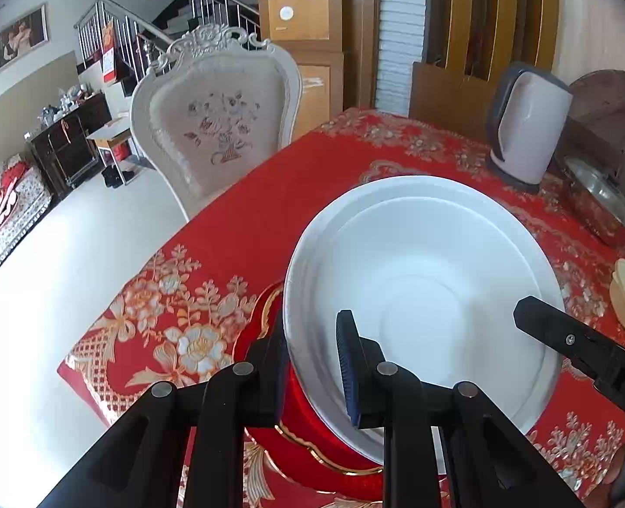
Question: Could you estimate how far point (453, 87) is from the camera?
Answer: 764 millimeters

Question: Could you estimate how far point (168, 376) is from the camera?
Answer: 204 millimeters

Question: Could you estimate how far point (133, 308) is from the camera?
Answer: 251 millimeters

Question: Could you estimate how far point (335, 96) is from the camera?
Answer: 964 millimeters

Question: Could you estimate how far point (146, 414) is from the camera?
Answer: 54 millimeters

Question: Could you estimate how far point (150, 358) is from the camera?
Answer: 215 millimeters

